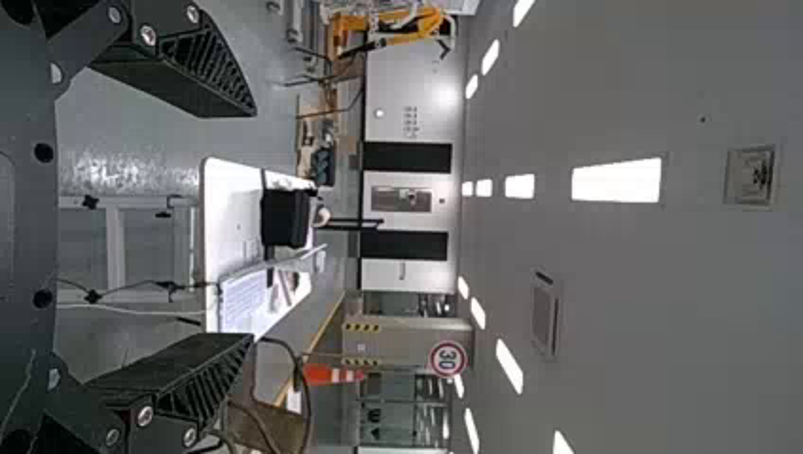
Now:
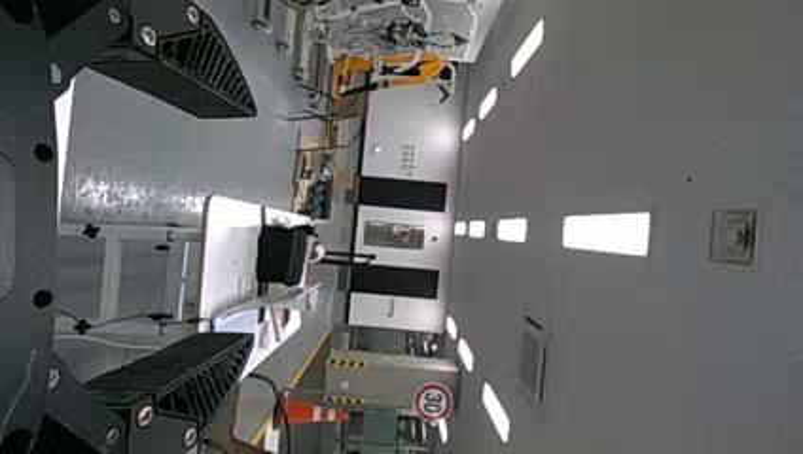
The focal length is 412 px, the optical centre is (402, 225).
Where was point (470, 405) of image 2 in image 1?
[484, 361]
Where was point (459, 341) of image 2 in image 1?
[471, 300]
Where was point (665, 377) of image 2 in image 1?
[677, 322]
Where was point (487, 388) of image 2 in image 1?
[500, 344]
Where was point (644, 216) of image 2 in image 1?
[655, 162]
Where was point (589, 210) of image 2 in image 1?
[597, 161]
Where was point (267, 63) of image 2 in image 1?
[259, 26]
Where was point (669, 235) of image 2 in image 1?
[681, 180]
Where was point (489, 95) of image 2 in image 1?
[491, 49]
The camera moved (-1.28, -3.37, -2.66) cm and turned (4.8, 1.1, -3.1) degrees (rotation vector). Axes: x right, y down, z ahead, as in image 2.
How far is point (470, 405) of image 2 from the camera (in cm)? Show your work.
In image 1: (484, 361)
Lens distortion: small
Corrected for the turn = (484, 361) rotated by (-4.8, -1.1, 3.1) degrees = (470, 404)
Disparity in y = 404 - 405 = -1 px, too small to triangulate
Estimated depth ≈ 670.8 cm
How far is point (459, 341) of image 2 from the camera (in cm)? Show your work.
In image 1: (471, 300)
Lens distortion: small
Corrected for the turn = (471, 300) rotated by (-4.8, -1.1, 3.1) degrees = (459, 340)
Disparity in y = 340 - 341 = -1 px, too small to triangulate
Estimated depth ≈ 833.2 cm
